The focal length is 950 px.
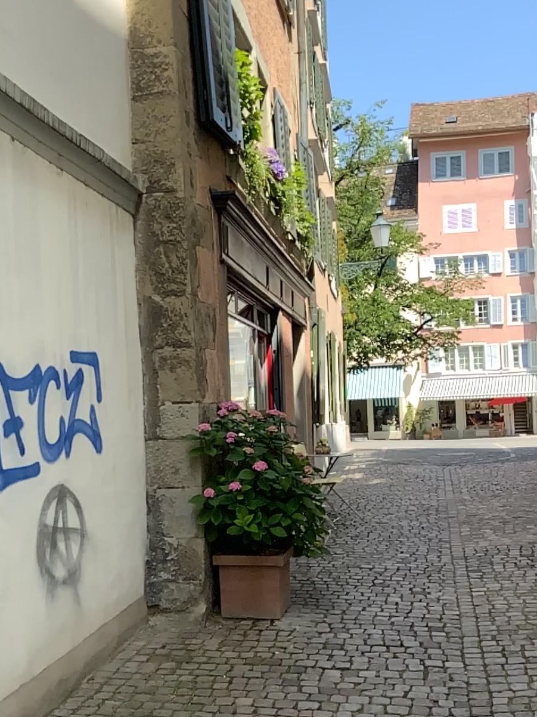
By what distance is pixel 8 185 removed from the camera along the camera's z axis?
4.16 metres

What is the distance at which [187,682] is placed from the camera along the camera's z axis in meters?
4.63

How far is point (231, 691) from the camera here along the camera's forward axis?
450 centimetres

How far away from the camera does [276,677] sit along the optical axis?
4.69 metres

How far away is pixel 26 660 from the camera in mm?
4054

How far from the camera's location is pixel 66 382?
4.67 meters
